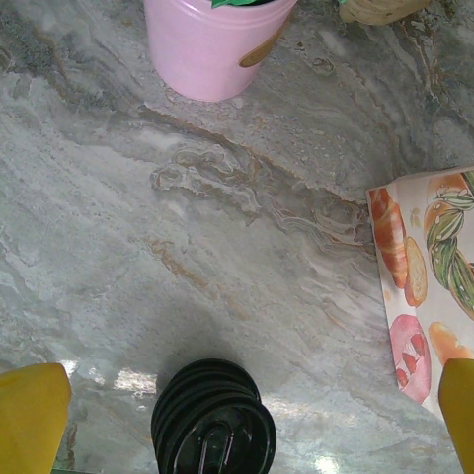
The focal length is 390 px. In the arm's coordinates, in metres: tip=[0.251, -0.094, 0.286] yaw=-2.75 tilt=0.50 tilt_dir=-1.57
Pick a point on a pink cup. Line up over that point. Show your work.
Pink cup: pixel (207, 44)
Spot straight below the gripper: (192, 281)
Gap right in the picture: about 0.004 m
Gap up in the picture: about 0.164 m
Picture right, in the arm's axes = (cos(yaw), sin(yaw)) = (cos(-2.75), sin(-2.75)) = (-0.924, -0.382)
Picture up, in the arm's axes = (-sin(yaw), cos(yaw)) = (0.382, -0.924)
Move = gap right * picture right + gap up * picture up = 0.004 * (-0.924, -0.382) + 0.164 * (0.382, -0.924) = (0.059, -0.153) m
Goal = tip + move = (0.251, -0.094) + (0.059, -0.153) = (0.310, -0.247) m
Distance to move = sqrt(0.059^2 + (-0.153)^2) = 0.164 m
Lined up before the move (within 0.02 m)? 0.164 >= 0.02, so no
